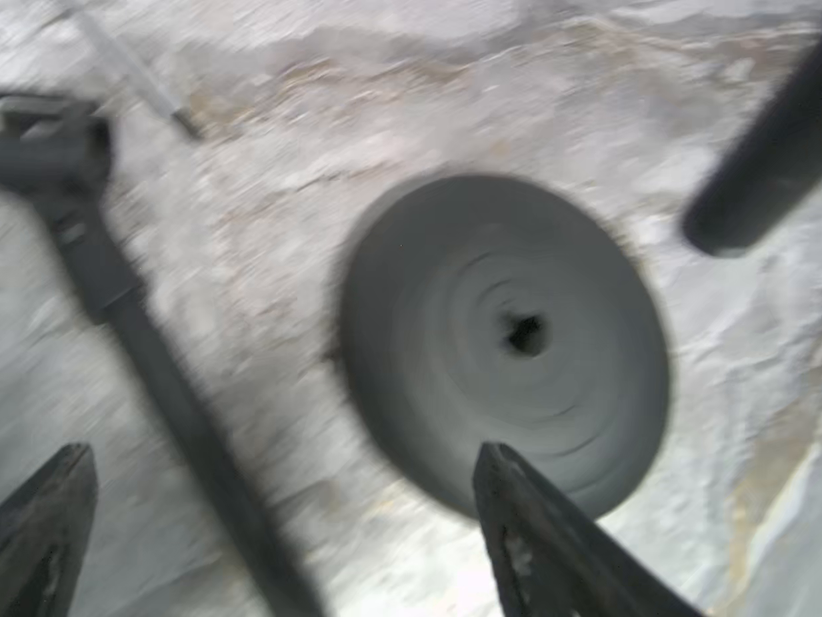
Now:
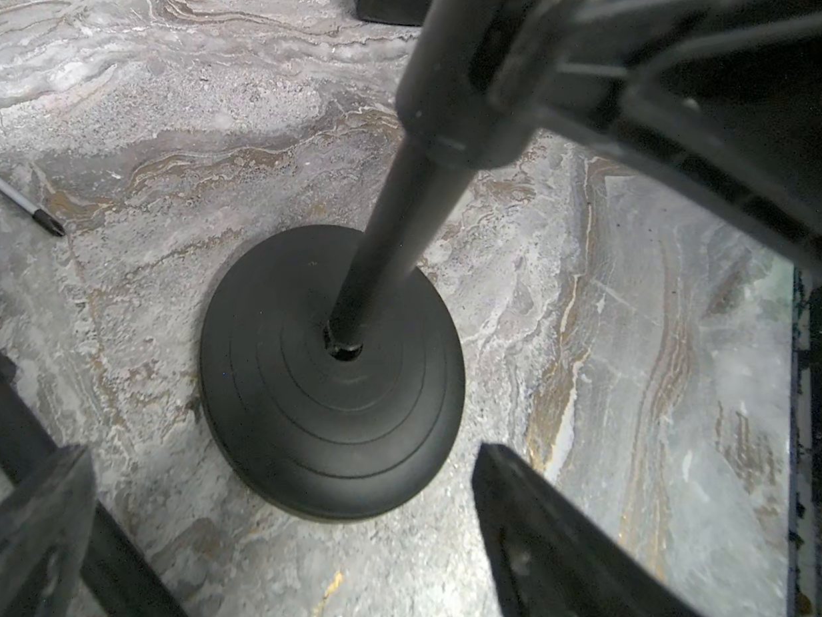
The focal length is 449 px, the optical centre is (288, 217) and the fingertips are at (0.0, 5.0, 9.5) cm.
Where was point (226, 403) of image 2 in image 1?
[367, 361]
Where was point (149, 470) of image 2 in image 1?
[278, 415]
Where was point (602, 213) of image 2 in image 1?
out of view
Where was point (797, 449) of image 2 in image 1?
out of view
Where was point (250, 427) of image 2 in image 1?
[390, 394]
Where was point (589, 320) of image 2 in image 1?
out of view
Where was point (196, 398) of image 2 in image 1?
[335, 348]
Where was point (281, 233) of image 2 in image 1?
[447, 175]
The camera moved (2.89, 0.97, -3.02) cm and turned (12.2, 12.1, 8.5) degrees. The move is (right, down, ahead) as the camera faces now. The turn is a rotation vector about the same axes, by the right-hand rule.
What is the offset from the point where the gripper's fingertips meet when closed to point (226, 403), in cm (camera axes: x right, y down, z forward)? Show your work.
In image 1: (367, 361)
Lens distortion: small
Corrected for the turn = (367, 361) rotated by (-12.2, -12.1, -8.5) degrees = (304, 464)
Disparity in x = 304 - 226 = 78 px
Pixels from centre = 304 - 288 = 16 px
Depth = (focal length * move right - pixels from centre * move ahead) / disparity = (449 * 2.89 - 16 * (-3.02)) / 78 = (1297.61 - (-48.32)) / 78 = 1345.93 / 78 = 17.3 cm
Right of the camera: about -2.4 cm
Down from the camera: about 6.7 cm
From the fingertips = (right, down, depth) - fingertips = (-2.4, 6.7, 17.3) - (0.0, 5.0, 9.5) = (-2.4, 1.7, 7.8) cm
Between the fingers? no
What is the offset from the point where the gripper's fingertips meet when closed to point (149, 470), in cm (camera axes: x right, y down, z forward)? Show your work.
In image 1: (278, 415)
Lens distortion: small
Corrected for the turn = (278, 415) rotated by (-12.2, -12.1, -8.5) degrees = (216, 556)
Disparity in y = 556 - 470 = 86 px
Pixels from centre = 556 - 217 = 339 px
Depth = (focal length * move down - pixels from centre * move ahead) / disparity = (449 * 0.97 - 339 * (-3.02)) / 86 = (435.53 - (-1023.78)) / 86 = 1459.31 / 86 = 17.0 cm
Right of the camera: about -5.3 cm
Down from the camera: about 9.0 cm
From the fingertips = (right, down, depth) - fingertips = (-5.3, 9.0, 17.0) - (0.0, 5.0, 9.5) = (-5.3, 4.0, 7.5) cm
Between the fingers? no
